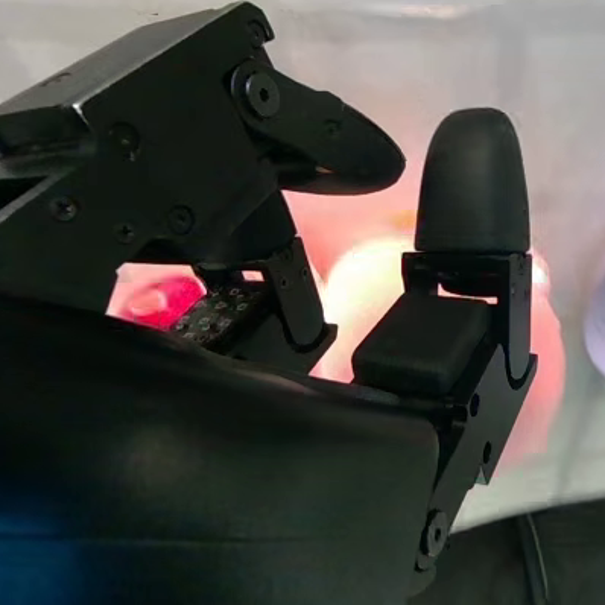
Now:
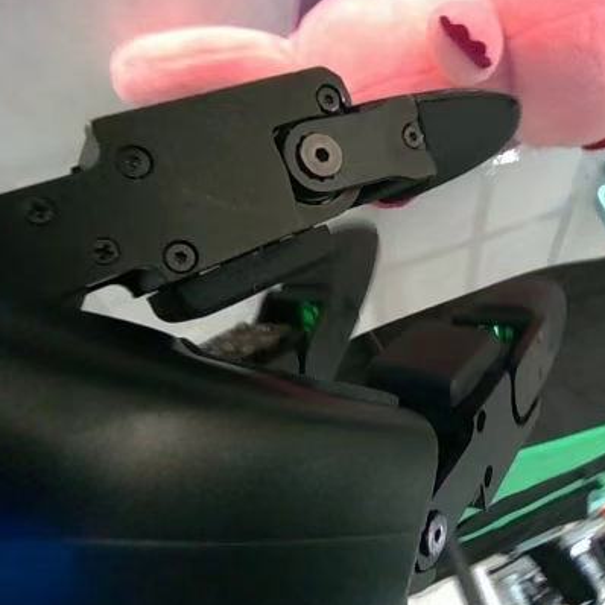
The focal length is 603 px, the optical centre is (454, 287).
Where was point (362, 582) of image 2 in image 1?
on the gripper
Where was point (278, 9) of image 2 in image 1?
[573, 257]
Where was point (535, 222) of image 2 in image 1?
out of view
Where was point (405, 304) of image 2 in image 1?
[583, 490]
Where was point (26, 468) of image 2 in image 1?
on the gripper
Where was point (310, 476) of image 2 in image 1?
on the gripper
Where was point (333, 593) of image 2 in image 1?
on the gripper
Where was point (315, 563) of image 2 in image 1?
on the gripper
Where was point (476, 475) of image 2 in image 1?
on the gripper
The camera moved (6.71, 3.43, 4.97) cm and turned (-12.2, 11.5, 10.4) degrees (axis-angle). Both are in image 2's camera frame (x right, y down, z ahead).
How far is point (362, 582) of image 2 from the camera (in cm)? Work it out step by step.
In image 1: it moves with the camera, so can't triangulate
Depth by eye: about 7.4 cm
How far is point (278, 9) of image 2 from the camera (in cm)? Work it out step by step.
In image 1: (573, 257)
Lens distortion: small
With the camera's turn undone = (573, 257) rotated by (12.2, -11.5, -10.4) degrees = (433, 116)
Disparity in x = 433 - 278 = 155 px
Pixels from centre = 433 - 454 = -21 px
Depth = (focal length * move right - pixels from centre * move ahead) / disparity = (603 * 6.71 - (-21) * 4.97) / 155 = (4046.13 - (-104.37)) / 155 = 4150.5 / 155 = 26.8 cm
